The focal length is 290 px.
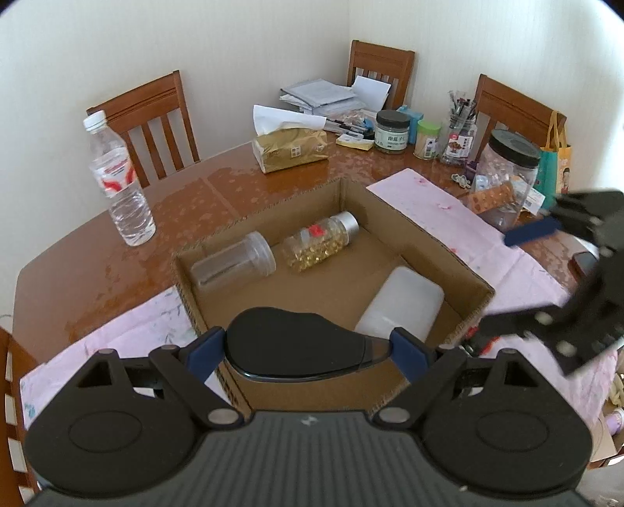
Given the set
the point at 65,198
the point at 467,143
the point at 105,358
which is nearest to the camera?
the point at 105,358

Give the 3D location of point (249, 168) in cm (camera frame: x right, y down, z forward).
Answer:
(-11.6, -18.3, 53.9)

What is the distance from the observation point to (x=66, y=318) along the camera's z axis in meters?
0.320

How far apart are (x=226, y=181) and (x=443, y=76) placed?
1058 mm

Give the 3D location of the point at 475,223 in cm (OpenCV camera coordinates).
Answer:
(26.9, -6.3, 41.2)

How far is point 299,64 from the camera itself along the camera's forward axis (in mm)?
1189

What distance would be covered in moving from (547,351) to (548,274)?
0.140m

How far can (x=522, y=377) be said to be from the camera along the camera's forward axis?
70 millimetres

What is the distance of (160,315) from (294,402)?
0.646ft

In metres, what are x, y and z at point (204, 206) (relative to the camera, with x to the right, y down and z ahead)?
(-0.176, -0.094, 0.467)

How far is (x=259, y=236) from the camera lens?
0.321 m

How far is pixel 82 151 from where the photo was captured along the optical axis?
811mm

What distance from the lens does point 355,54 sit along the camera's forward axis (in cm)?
119.6

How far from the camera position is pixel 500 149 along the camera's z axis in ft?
1.083

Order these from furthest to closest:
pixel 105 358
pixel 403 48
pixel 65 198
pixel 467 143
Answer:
1. pixel 403 48
2. pixel 65 198
3. pixel 467 143
4. pixel 105 358

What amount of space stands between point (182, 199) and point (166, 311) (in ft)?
0.796

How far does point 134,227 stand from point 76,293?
5.86 inches

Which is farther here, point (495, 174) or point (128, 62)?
point (128, 62)

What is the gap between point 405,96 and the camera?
1160 millimetres

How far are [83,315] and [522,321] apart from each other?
491 millimetres

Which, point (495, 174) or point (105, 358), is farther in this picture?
point (495, 174)

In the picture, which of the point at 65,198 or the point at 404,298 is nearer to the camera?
the point at 404,298

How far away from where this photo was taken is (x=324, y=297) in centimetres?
32.4
